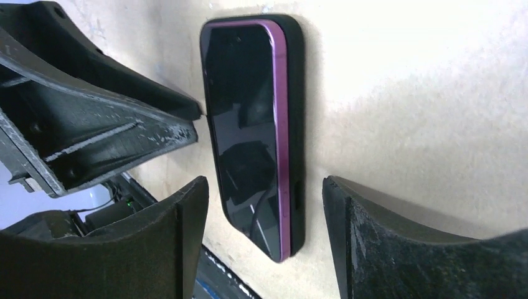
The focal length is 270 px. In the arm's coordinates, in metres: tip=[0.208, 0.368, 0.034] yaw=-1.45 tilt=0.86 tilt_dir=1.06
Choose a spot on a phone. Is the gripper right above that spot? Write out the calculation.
Phone: at (246, 124)
Where the gripper would land: (272, 178)
Offset right in the picture ≈ -0.021 m
Offset up in the picture ≈ 0.028 m
Picture right, in the arm's axes = (cos(yaw), sin(yaw)) = (cos(-1.45), sin(-1.45)) = (0.121, -0.993)
Picture up, in the arm's axes = (-sin(yaw), cos(yaw)) = (0.993, 0.121)
Move = offset right × picture right + offset up × picture up = -0.021 × (0.121, -0.993) + 0.028 × (0.993, 0.121) = (0.025, 0.024) m
New position = tip + move = (0.208, 0.368) + (0.025, 0.024) = (0.233, 0.392) m
Distance to move = √(0.025² + 0.024²) = 0.035 m
Lined up (within 0.02 m)? 0.035 ≥ 0.02, so no
